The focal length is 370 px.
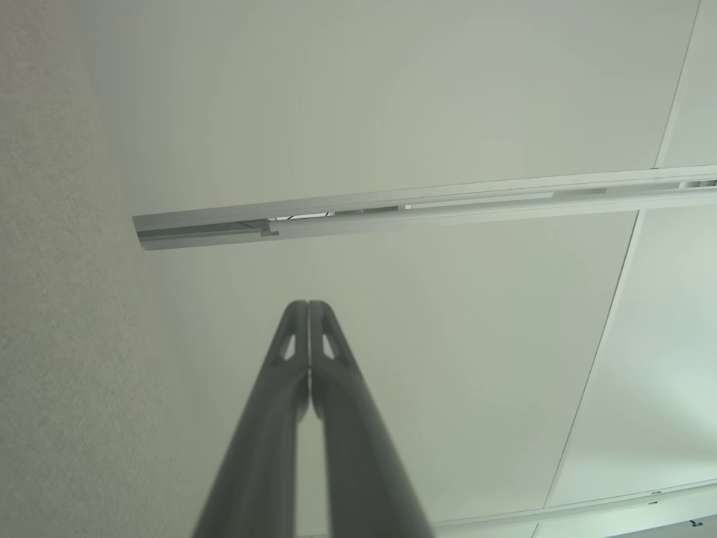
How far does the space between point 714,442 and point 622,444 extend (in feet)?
1.293

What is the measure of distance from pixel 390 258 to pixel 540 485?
961 mm

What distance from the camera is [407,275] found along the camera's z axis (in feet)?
2.614

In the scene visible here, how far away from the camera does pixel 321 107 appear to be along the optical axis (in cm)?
61.8

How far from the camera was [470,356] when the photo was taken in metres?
0.922

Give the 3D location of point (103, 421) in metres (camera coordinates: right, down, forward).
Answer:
(-0.184, 0.111, 0.236)

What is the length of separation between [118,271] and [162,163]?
368 mm

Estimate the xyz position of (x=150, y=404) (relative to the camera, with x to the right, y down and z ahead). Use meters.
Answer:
(-0.198, 0.130, 0.321)

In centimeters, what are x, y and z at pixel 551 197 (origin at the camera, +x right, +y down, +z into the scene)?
(38.9, -14.4, 78.9)

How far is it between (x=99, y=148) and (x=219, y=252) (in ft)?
1.308

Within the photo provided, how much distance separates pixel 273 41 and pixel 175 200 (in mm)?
310

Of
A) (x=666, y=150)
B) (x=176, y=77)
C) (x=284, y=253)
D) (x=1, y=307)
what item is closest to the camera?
(x=1, y=307)

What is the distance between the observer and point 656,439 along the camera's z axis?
1.198 m

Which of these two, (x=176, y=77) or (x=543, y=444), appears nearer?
(x=176, y=77)

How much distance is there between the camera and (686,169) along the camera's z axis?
81.9cm

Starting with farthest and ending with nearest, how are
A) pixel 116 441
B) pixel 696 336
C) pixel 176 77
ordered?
pixel 696 336 → pixel 176 77 → pixel 116 441

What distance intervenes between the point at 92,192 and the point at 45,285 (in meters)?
0.111

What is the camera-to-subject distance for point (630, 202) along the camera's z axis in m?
0.825

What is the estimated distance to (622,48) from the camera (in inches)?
27.06

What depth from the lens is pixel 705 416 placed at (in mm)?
1198

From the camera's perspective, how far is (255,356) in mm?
791

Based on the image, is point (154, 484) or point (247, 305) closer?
point (154, 484)

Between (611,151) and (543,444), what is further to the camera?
(543,444)
